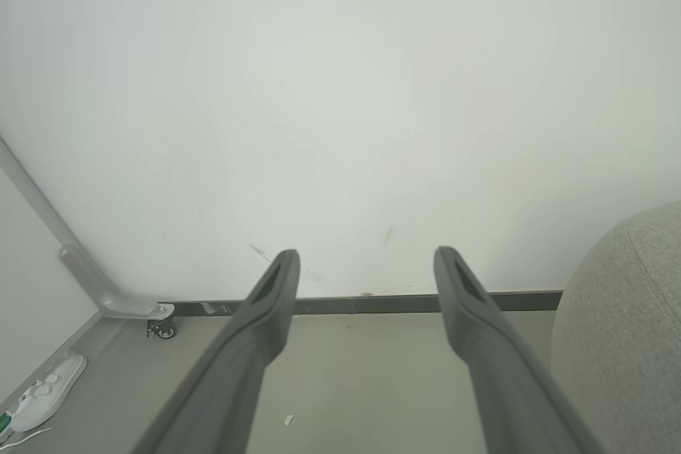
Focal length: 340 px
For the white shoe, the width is sixty-nine millimetres.
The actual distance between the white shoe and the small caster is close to two hundred fifty-four millimetres.
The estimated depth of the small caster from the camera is seven hundred eighty-two millimetres.
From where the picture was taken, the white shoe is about six hundred seventy-seven millimetres away.
